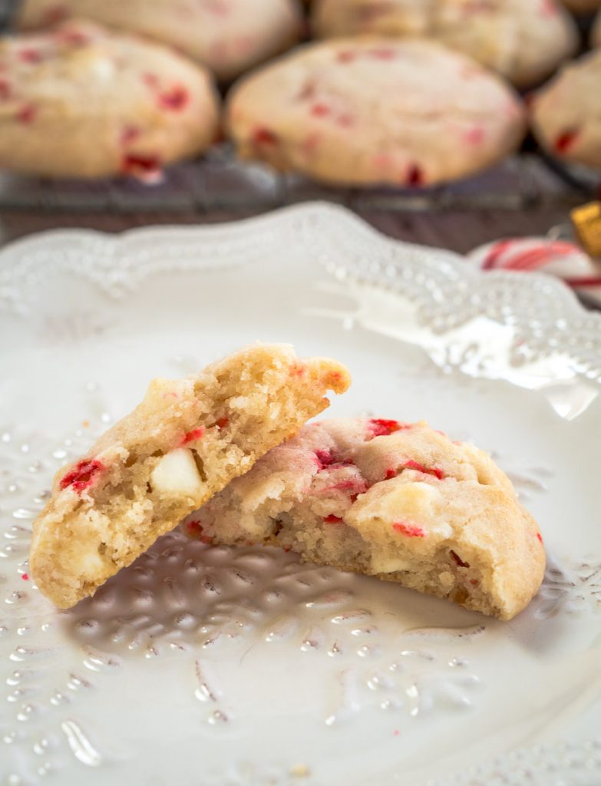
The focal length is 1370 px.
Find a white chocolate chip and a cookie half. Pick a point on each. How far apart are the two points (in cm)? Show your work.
White chocolate chip: pixel (176, 475), depth ≈ 24.3 cm
Cookie half: pixel (388, 513), depth ≈ 24.1 cm
Gap in the image plane ≈ 3.8 cm
Depth gap = 24.3 − 24.1 = 0.2 cm
Distance = √(gap in the image plane² + depth gap²) = √(3.8² + 0.2²) = 3.8 cm
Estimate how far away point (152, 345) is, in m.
0.326
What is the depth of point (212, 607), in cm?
24.5
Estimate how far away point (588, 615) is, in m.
0.241
